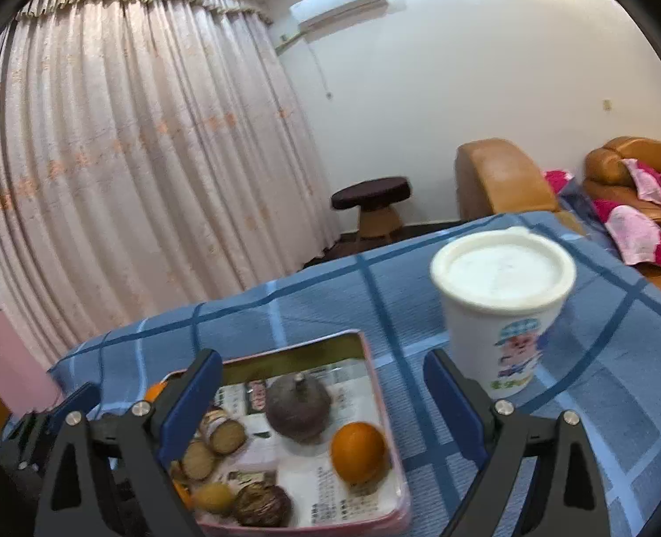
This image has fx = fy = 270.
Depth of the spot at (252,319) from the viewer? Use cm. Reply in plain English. The spot at (252,319) sits about 27.7 centimeters away.
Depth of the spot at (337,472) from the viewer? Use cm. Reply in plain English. The spot at (337,472) sits about 12.9 centimeters away.
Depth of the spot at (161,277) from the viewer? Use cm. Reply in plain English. The spot at (161,277) sits about 110.5 centimeters away.
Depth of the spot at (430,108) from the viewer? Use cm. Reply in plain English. The spot at (430,108) sits about 184.6 centimeters away.
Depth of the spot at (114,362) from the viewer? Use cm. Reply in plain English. The spot at (114,362) sits about 28.5 centimeters away.
